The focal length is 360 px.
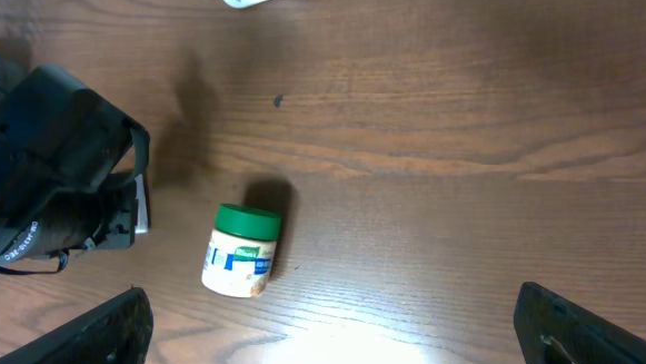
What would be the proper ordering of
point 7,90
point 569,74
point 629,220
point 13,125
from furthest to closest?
point 7,90 → point 569,74 → point 629,220 → point 13,125

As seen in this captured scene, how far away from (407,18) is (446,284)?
27.8cm

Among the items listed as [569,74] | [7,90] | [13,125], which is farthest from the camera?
[7,90]

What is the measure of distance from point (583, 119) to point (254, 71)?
34.7 cm

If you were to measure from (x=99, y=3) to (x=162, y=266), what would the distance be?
0.38 m

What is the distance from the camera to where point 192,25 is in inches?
18.23

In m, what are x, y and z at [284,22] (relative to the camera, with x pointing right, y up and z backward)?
(-0.046, 0.187, -0.426)

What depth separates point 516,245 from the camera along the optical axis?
1.104ft

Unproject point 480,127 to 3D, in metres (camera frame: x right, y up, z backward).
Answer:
(0.156, 0.054, -0.354)

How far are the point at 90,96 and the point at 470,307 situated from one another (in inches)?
14.07

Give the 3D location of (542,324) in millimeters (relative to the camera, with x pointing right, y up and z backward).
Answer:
(50, -32, -81)

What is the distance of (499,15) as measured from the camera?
35.7 cm

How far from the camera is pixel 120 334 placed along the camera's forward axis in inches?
3.27

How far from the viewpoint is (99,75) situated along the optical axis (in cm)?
50.2

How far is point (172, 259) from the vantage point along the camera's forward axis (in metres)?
0.44

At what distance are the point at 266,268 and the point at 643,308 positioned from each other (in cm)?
34.0

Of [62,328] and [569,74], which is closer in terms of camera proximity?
[62,328]

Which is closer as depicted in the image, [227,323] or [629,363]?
[629,363]

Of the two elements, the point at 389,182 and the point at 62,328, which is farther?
the point at 389,182

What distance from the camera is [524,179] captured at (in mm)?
339

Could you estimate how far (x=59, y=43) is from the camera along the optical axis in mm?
529

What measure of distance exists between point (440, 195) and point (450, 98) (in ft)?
0.32

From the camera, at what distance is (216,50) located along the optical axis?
1.474 feet
